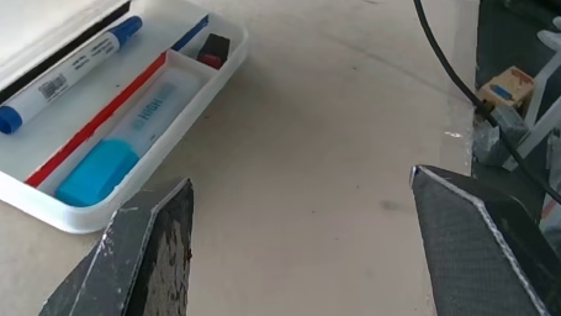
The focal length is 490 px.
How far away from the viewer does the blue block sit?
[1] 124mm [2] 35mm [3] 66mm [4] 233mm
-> 4
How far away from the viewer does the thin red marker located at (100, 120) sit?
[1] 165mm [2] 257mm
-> 2
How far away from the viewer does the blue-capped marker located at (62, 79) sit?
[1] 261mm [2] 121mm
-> 1
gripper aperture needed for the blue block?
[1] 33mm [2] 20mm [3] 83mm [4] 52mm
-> 2
